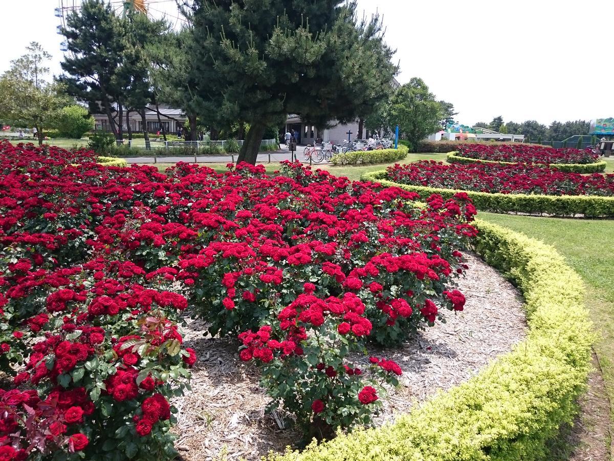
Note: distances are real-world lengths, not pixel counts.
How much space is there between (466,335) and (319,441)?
2.63 metres

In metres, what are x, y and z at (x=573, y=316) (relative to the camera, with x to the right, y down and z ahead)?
(2.78, 0.89, 4.23)

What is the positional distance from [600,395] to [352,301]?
306cm

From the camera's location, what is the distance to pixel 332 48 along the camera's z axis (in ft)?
47.6

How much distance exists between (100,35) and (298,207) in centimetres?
3358

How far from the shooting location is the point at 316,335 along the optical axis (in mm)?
2846

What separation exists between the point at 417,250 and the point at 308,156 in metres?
22.0

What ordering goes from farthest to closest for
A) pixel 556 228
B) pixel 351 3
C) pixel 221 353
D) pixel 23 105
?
pixel 23 105, pixel 351 3, pixel 556 228, pixel 221 353

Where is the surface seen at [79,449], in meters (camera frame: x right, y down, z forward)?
(-1.13, 1.09, 2.02)

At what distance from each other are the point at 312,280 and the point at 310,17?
14475 millimetres

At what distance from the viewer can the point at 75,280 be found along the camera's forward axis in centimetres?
337

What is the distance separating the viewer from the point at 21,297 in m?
3.41

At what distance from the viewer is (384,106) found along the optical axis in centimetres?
3709

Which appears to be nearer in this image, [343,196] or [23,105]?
[343,196]

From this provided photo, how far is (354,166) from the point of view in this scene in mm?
23594

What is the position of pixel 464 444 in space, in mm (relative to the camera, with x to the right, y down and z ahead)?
(956, 1294, 2457)

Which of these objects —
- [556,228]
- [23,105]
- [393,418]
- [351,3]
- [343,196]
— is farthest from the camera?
[23,105]

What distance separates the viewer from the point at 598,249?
8430 millimetres

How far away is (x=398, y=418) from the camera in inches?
104

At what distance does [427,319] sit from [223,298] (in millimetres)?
2027

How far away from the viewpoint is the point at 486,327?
5.08m

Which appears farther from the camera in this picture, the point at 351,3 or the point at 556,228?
the point at 351,3

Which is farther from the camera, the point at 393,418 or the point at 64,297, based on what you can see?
the point at 393,418
